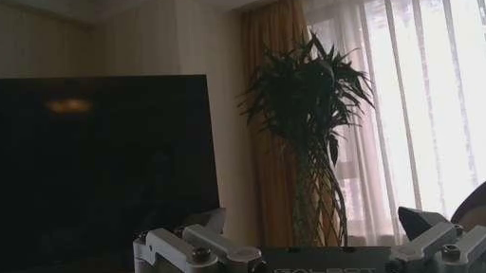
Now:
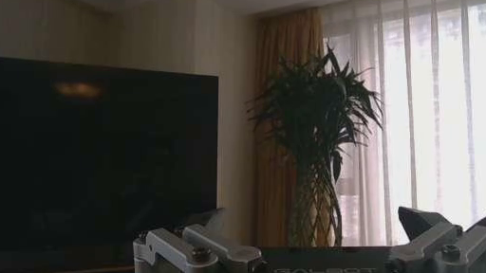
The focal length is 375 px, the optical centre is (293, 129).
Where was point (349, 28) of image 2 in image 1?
[332, 13]
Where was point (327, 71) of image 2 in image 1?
[314, 56]
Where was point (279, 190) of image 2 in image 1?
[280, 181]
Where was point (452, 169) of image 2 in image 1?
[448, 140]
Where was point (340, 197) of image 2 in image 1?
[340, 181]
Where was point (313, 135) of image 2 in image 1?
[307, 121]
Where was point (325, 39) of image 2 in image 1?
[308, 26]
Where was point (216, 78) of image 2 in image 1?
[204, 76]
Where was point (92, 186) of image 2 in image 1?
[93, 196]
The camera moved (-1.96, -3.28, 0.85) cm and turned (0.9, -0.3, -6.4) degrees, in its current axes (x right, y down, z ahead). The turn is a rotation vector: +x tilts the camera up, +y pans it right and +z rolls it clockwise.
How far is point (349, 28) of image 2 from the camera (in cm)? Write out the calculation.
Same point in image 1: (332, 13)
Lens distortion: small
Without the rotation = (332, 13) rotated by (-0.9, 0.3, 6.4) degrees = (346, 24)
Parallax in y = 24 − 28 = -4 px, too small to triangulate
Depth by eye ≈ 276.4 cm
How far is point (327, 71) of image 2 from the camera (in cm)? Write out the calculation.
Same point in image 1: (314, 56)
Lens distortion: small
Without the rotation = (314, 56) rotated by (-0.9, 0.3, 6.4) degrees = (324, 65)
Parallax in y = 65 − 71 = -6 px, too small to triangulate
Depth by eye ≈ 262.2 cm
